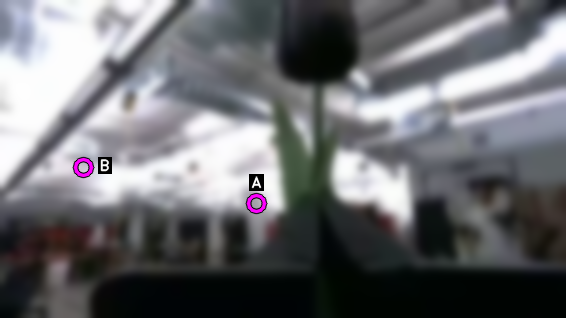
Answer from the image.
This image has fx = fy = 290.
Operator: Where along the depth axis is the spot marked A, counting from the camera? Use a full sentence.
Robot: The spot marked A has a depth from the camera of 4.63 meters.
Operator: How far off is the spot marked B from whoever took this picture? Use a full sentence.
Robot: From the lens, the spot marked B is about 4.62 meters away.
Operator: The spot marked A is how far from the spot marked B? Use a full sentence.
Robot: The spot marked B and the spot marked A are 2.88 meters apart.
